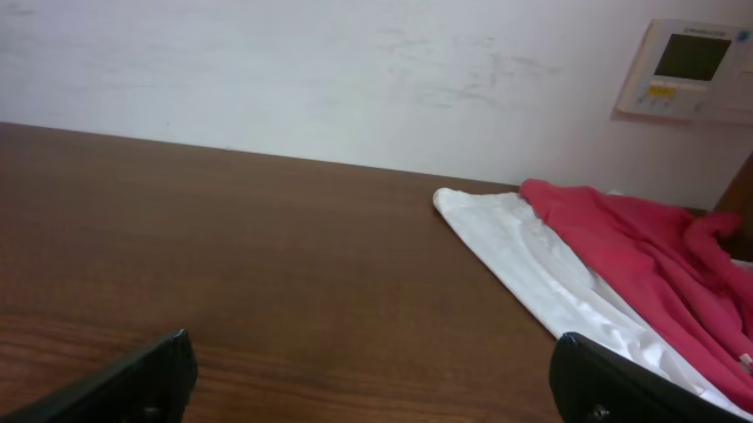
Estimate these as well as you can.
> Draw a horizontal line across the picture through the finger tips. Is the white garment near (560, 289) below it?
No.
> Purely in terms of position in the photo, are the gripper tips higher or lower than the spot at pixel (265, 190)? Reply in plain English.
In the photo, the gripper tips appear lower than the spot at pixel (265, 190).
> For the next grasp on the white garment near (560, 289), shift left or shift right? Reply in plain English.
Pretty sure it's right.
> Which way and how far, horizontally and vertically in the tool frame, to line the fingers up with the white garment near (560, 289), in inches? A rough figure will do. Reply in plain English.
Go 7 inches right and 6 inches down.
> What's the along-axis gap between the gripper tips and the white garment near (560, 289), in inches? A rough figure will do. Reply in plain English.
Roughly 10 inches.
